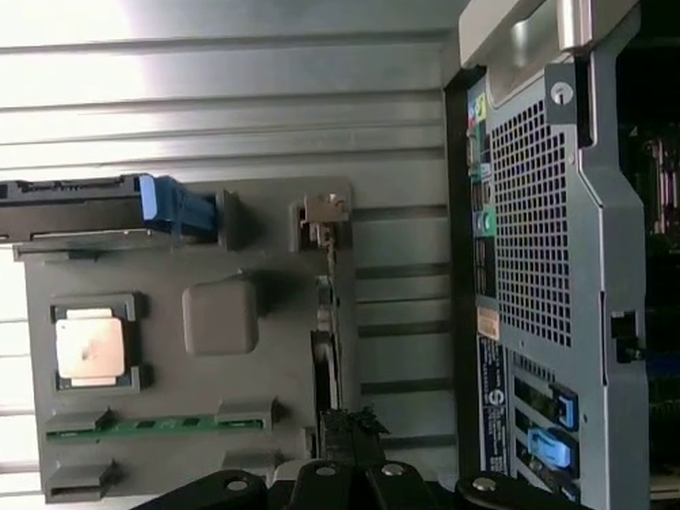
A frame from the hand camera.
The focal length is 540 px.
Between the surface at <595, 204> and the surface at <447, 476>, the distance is 24.0 centimeters.
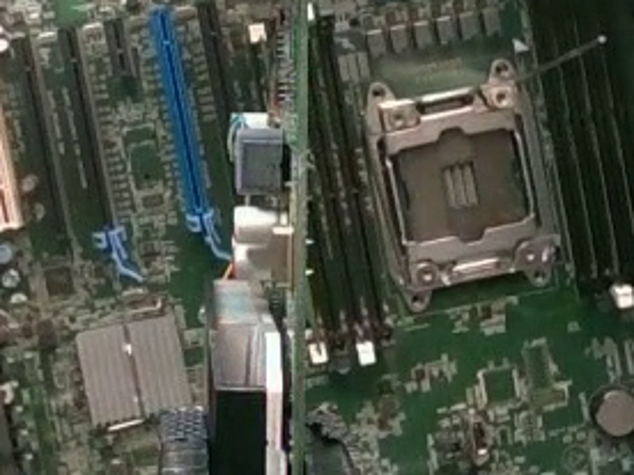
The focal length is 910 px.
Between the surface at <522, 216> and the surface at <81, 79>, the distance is 20.3 centimeters.
